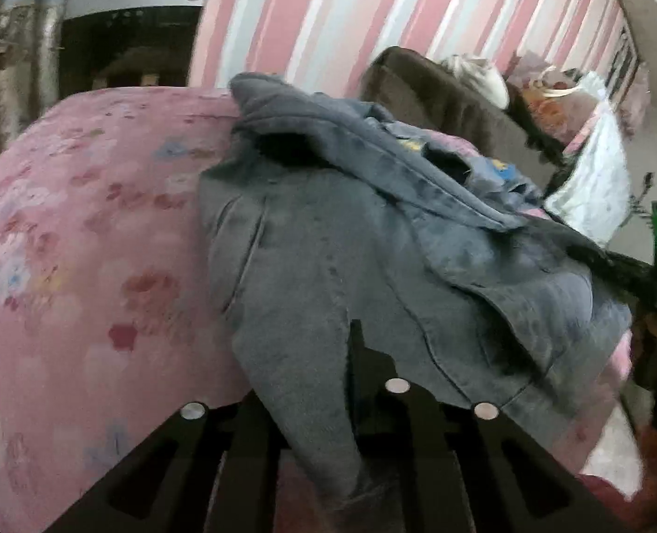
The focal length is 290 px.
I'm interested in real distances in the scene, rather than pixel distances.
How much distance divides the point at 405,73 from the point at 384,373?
98.2 cm

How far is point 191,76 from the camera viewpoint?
0.723 m

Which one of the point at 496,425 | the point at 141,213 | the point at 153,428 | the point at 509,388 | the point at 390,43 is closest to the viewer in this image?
the point at 496,425

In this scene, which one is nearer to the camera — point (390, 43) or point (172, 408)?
point (172, 408)

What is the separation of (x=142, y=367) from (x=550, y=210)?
64.87 inches

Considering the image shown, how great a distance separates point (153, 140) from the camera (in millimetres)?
259

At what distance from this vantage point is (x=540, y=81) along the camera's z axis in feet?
2.730

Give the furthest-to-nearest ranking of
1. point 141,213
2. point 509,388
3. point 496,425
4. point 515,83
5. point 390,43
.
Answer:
point 515,83
point 390,43
point 141,213
point 509,388
point 496,425

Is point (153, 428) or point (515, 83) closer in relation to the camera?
point (153, 428)

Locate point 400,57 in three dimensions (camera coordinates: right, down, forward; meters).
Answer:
(0.246, -0.726, 0.781)

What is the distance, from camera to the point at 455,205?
258mm

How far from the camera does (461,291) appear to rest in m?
0.199

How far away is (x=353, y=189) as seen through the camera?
9.32 inches

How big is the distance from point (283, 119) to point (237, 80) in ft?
0.459

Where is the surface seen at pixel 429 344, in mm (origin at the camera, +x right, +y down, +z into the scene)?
(61, 48, 163)

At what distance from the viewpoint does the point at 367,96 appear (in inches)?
38.46

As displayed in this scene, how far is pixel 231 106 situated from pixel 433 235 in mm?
363

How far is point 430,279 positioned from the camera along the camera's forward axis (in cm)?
20.4

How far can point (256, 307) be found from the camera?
0.395 feet

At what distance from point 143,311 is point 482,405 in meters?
0.162

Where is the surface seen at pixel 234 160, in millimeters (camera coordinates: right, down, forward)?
(-82, -90, 227)

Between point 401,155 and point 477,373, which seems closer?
point 477,373

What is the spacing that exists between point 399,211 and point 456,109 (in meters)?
0.633
